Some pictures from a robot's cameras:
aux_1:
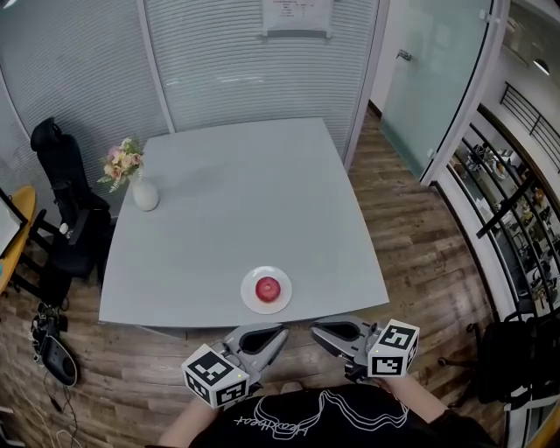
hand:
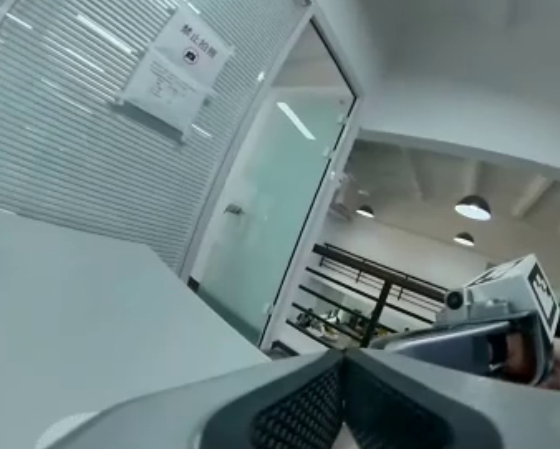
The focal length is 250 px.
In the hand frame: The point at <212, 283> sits 8 ft from the camera.
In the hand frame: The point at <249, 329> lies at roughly 7 ft from the camera.
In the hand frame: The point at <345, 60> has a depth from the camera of 6 ft.
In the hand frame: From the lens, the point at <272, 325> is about 7 ft away.
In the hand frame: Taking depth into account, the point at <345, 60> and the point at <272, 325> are 8 ft apart.
